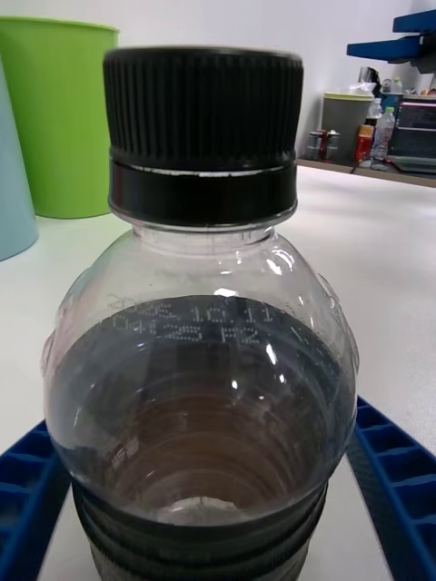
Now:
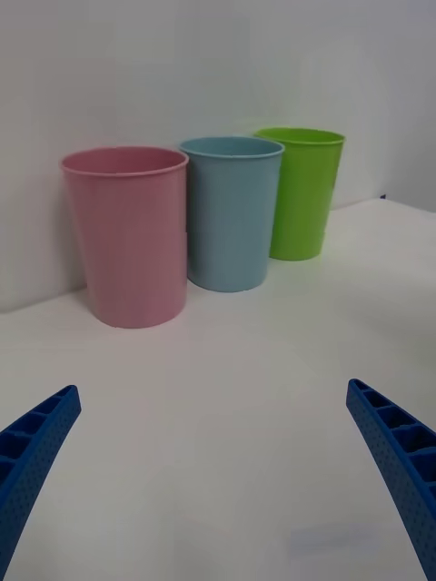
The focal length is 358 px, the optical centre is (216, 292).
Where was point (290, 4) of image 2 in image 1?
out of view
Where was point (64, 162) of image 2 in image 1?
out of view
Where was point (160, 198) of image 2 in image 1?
out of view
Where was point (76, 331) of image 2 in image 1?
out of view
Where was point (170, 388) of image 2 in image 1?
out of view
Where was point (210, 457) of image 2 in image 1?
out of view
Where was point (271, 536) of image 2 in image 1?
out of view
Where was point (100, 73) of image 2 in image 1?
out of view
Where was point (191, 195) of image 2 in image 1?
out of view
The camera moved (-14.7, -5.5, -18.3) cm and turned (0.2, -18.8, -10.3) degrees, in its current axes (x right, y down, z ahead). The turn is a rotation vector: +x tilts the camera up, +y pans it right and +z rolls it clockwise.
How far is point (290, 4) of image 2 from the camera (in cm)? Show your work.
In image 1: out of view, so can't triangulate
Estimated depth ≈ 60.7 cm
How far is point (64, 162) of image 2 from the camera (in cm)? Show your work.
In image 1: out of view, so can't triangulate
Estimated depth ≈ 46.3 cm
